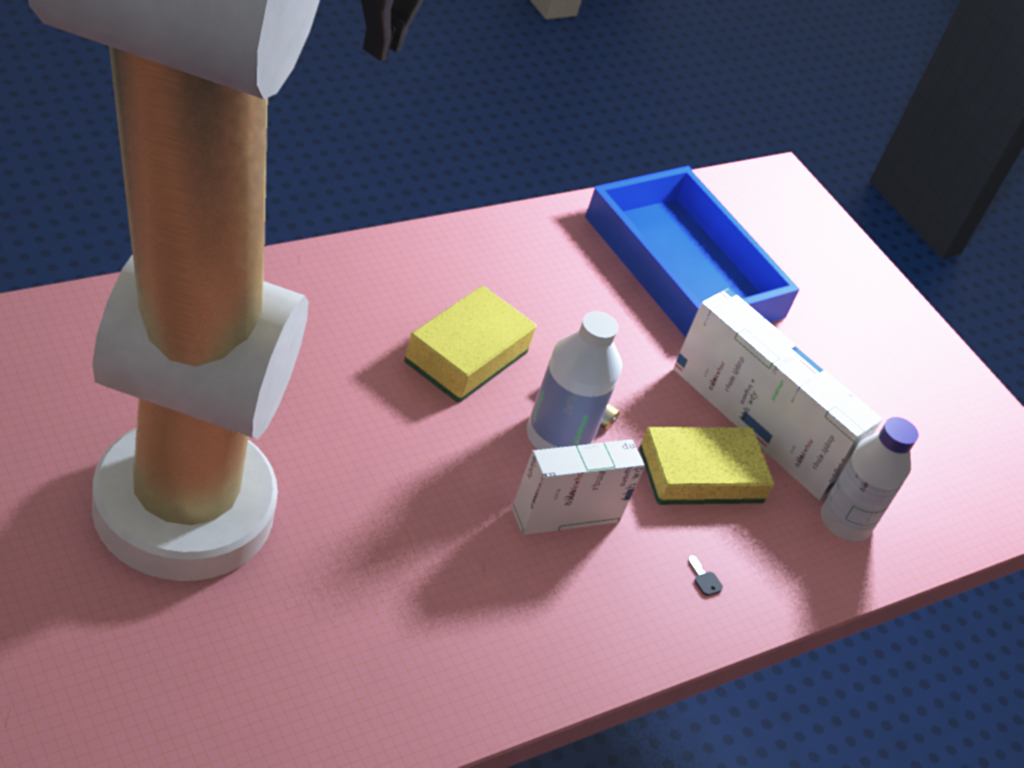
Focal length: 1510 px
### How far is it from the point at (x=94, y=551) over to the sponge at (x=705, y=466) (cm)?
The straight-line distance between the point at (x=94, y=551) and the sponge at (x=705, y=466) is 51cm.

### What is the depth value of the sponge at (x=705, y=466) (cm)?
The sponge at (x=705, y=466) sits 131cm from the camera.

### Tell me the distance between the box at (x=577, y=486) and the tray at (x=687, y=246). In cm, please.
Measured point to point, the box at (x=577, y=486) and the tray at (x=687, y=246) are 42cm apart.

